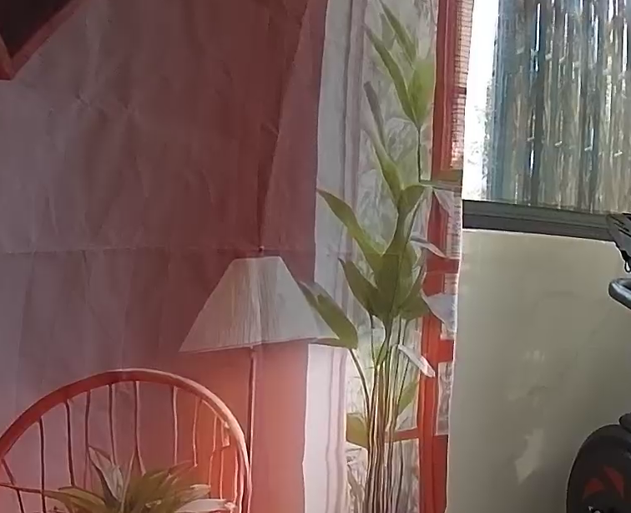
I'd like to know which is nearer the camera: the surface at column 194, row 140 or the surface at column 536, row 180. The surface at column 194, row 140
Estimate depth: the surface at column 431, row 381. 1.13 meters
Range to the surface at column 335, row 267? 0.95 meters
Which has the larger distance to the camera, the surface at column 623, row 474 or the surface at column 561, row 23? The surface at column 561, row 23
